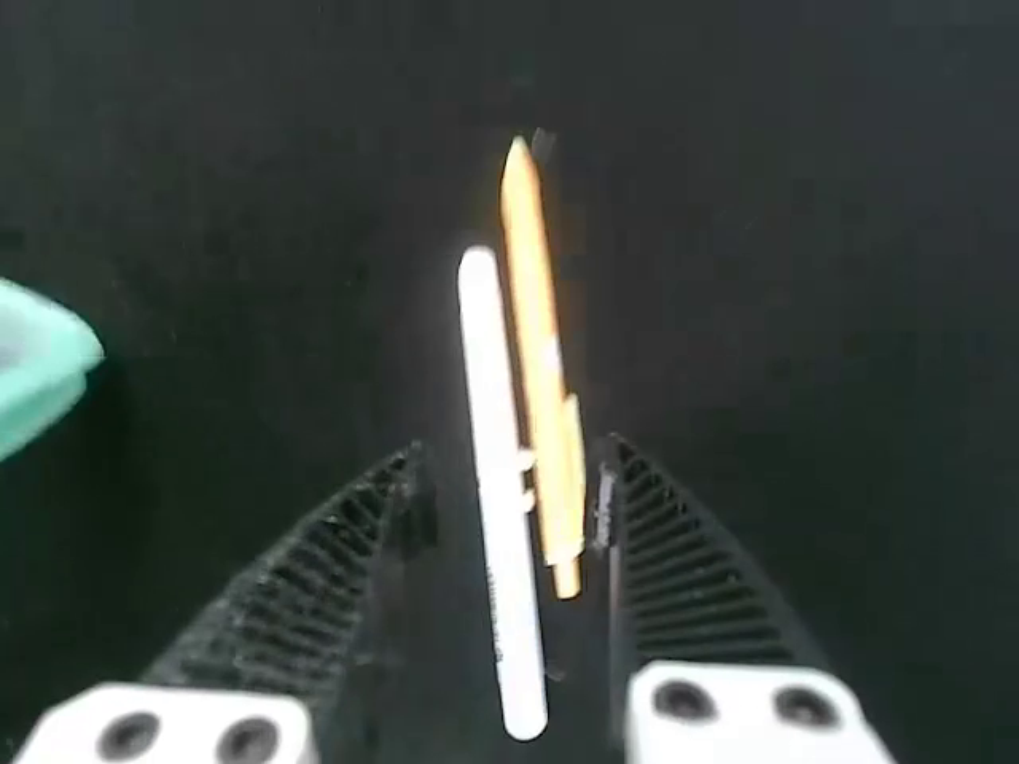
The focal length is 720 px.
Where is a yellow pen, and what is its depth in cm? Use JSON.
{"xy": [538, 352], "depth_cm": 22.4}
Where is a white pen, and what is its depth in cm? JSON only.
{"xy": [492, 478], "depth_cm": 21.4}
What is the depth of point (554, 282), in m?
0.230
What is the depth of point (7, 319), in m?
0.198
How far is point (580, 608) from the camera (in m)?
0.211
